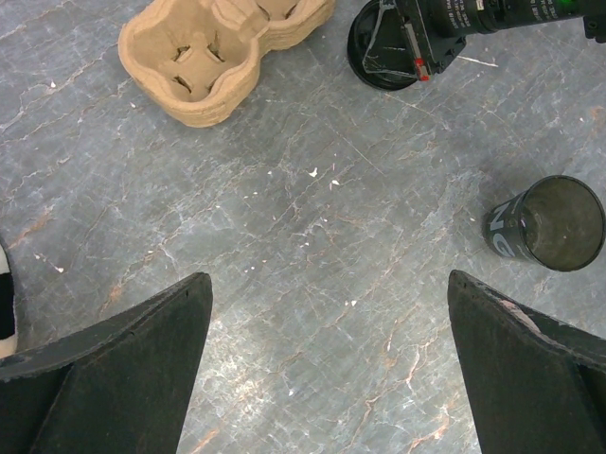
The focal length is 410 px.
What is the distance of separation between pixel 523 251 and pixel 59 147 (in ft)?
1.523

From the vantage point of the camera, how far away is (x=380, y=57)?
385 mm

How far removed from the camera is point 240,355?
416 millimetres

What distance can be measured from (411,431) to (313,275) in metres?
0.193

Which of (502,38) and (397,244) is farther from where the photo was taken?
(502,38)

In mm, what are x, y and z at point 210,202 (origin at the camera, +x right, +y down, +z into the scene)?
(-94, -25, 428)

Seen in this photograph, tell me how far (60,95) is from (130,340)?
0.427m

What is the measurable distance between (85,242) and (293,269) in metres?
0.205

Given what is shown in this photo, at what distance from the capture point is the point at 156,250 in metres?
0.421

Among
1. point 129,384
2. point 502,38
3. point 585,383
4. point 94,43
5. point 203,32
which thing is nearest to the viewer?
point 585,383

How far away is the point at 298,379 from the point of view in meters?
0.417

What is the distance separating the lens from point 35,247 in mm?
414

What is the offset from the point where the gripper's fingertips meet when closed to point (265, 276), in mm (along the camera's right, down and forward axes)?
(-47, 32, 276)

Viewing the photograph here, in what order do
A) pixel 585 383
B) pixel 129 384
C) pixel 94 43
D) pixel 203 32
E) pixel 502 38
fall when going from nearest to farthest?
pixel 585 383, pixel 129 384, pixel 203 32, pixel 94 43, pixel 502 38

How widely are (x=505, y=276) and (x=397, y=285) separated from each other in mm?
125

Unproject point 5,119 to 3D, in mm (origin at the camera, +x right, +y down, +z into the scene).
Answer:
(-293, -106, 424)

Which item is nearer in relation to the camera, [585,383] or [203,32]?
[585,383]

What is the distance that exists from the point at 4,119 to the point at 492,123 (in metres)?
0.515

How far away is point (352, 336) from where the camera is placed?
16.70 inches

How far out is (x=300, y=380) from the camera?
416mm

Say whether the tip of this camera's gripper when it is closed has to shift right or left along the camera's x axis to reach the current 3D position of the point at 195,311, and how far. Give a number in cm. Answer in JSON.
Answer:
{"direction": "left", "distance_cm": 4.3}

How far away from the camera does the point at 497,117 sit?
45.9 centimetres

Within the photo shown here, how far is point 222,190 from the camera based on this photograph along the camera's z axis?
0.430m

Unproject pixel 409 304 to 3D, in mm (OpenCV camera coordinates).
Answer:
(114, 83, 431)

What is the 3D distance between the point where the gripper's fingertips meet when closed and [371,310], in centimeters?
29.5

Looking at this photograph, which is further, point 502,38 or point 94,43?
point 502,38

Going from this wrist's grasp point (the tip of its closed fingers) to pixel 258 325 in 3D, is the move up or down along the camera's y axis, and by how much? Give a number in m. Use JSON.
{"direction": "down", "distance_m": 0.081}
